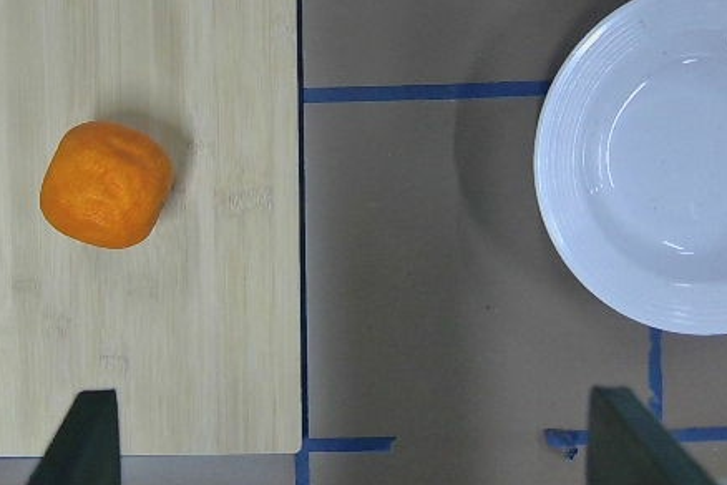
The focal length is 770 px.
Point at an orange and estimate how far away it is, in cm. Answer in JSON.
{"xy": [110, 175], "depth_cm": 43.5}
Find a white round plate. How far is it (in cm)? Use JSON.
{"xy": [674, 153], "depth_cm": 50.3}
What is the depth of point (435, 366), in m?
0.520
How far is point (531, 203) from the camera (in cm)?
51.2
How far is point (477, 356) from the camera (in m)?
0.519
